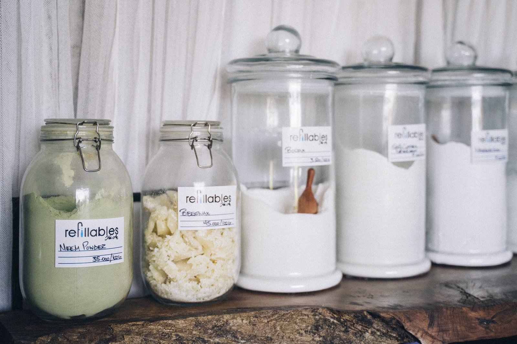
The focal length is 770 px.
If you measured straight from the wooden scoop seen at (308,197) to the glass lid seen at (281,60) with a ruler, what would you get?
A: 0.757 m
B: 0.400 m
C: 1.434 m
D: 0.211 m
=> D
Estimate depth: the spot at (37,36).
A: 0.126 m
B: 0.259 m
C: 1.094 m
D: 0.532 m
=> C
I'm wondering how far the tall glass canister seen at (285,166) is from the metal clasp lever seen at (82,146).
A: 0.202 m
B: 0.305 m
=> B
